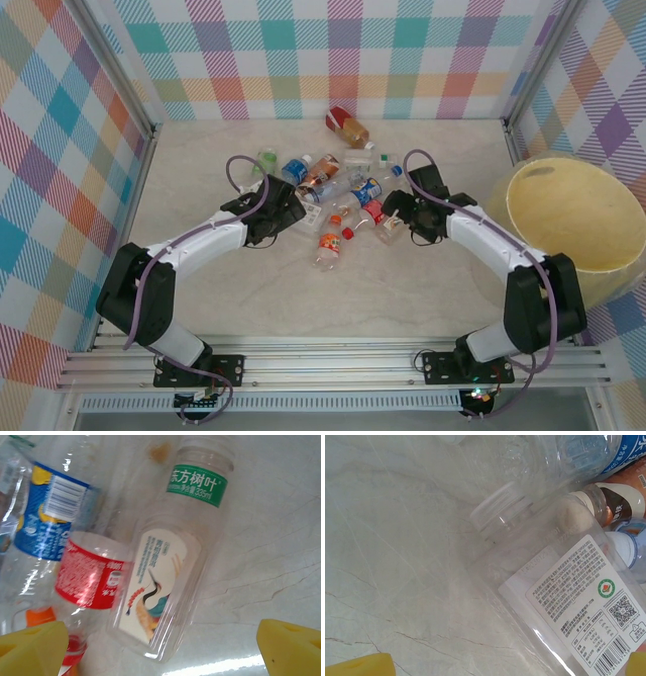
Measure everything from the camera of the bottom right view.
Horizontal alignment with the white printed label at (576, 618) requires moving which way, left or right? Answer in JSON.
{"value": "right"}
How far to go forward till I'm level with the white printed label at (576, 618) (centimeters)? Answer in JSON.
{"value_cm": 5}
